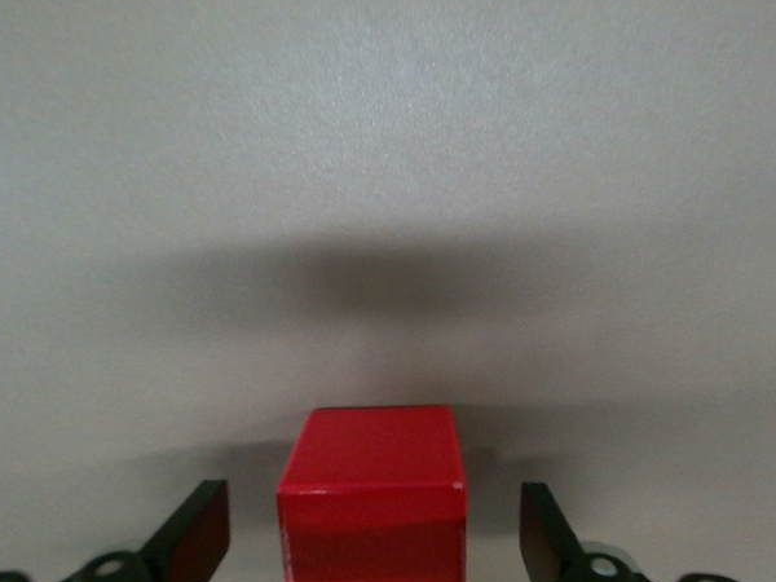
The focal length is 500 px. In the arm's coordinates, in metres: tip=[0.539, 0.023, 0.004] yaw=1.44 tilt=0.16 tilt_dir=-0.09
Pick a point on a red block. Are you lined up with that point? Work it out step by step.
Red block: at (373, 486)
Going straight down, the gripper lands at: (376, 493)
Offset right in the picture ≈ 0.002 m
Offset up in the picture ≈ 0.024 m
Picture right, in the arm's axes = (cos(yaw), sin(yaw)) = (cos(1.44), sin(1.44)) = (0.130, 0.991)
Picture up, in the arm's axes = (-sin(yaw), cos(yaw)) = (-0.991, 0.130)
Move = offset right × picture right + offset up × picture up = 0.002 × (0.130, 0.991) + 0.024 × (-0.991, 0.130) = (-0.024, 0.005) m
New position = tip + move = (0.539, 0.023) + (-0.024, 0.005) = (0.515, 0.028) m
Distance to move = √((-0.024)² + 0.005²) = 0.025 m
Lined up (within 0.02 m)? 0.025 ≥ 0.02, so no
